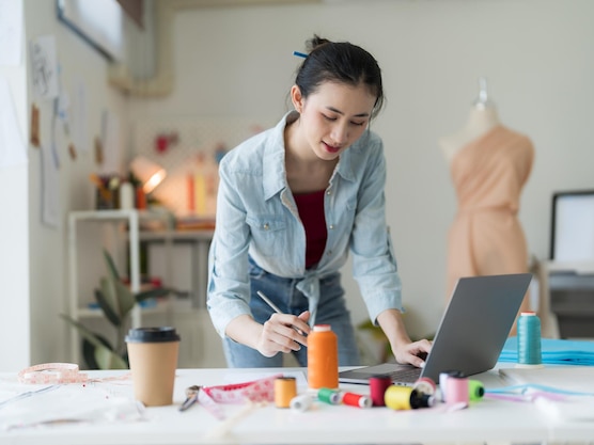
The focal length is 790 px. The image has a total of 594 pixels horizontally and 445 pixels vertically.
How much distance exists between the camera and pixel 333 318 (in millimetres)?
2044

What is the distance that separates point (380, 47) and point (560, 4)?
102cm

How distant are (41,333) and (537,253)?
8.83ft

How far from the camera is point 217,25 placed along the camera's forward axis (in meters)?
4.53

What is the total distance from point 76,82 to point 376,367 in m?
2.54

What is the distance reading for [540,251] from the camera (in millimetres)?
4426

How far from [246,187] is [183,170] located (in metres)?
2.73

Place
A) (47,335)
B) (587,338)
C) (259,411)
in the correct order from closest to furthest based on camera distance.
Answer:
(259,411), (47,335), (587,338)

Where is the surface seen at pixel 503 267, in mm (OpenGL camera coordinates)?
(906, -197, -3463)

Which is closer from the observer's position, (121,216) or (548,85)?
(121,216)

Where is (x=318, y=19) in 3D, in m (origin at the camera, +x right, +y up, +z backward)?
(0.12, 1.16, -4.51)

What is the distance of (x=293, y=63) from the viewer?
451 cm

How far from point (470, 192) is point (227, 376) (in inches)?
90.6

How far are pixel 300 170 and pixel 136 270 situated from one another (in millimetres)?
1918

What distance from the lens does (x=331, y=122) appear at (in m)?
1.65

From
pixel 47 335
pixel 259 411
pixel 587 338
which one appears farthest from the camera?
pixel 587 338

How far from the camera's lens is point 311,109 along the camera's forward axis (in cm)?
168

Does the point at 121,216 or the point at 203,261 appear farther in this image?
the point at 203,261

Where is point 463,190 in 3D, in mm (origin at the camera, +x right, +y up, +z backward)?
(764, 147, -3636)

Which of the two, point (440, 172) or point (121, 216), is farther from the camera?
point (440, 172)

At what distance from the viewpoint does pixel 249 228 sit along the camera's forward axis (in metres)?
1.86

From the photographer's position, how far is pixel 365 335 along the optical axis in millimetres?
4471

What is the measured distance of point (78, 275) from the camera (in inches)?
146
